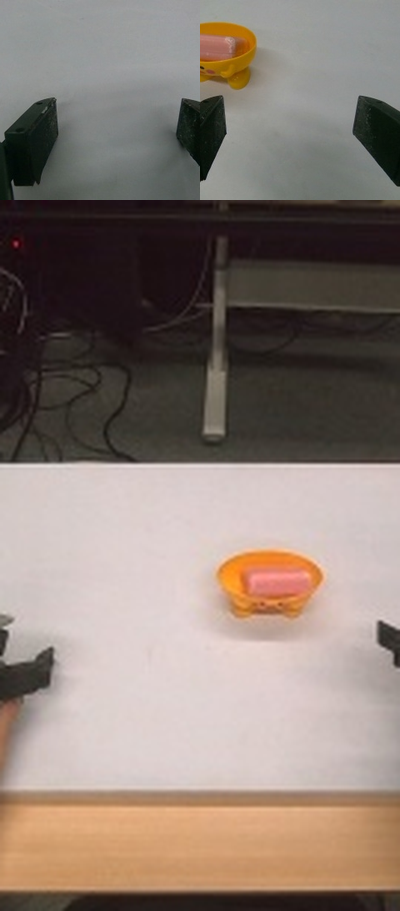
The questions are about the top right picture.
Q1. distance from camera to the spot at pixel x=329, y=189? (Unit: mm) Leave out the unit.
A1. 164

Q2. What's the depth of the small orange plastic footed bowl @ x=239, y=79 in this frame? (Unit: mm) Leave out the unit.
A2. 227

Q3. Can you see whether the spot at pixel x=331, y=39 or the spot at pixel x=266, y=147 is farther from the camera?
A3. spot at pixel x=331, y=39

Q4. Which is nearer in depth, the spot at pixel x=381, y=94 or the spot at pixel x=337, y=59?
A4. spot at pixel x=381, y=94

